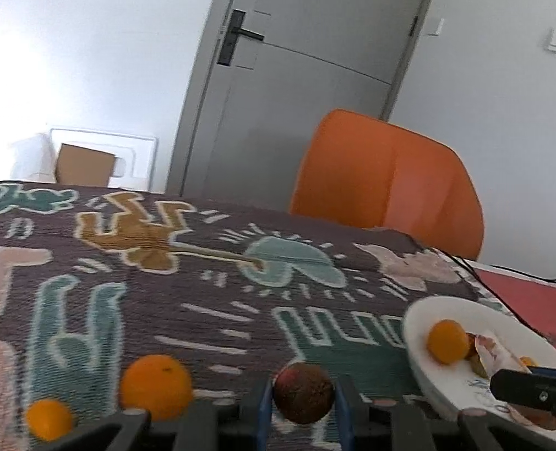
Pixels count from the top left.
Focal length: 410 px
How far away does the small dark brown-red round fruit located at x=303, y=392 sit from the point where this was shot? Round it.
Answer: 13 centimeters.
The orange chair located at x=387, y=183 is how far from the small dark brown-red round fruit located at x=303, y=392? Round it.
Answer: 79 centimeters.
Is the white plate located at x=426, y=376 farther from the camera than the orange chair located at x=387, y=183, or is it the other way around?
Answer: The orange chair.
Along the viewing direction, how far away is the surface at x=232, y=378? Round it.
Answer: 25 centimeters.
does the surface at x=270, y=163 sit further than 90 centimeters away from the lens
Answer yes or no.
Answer: Yes.
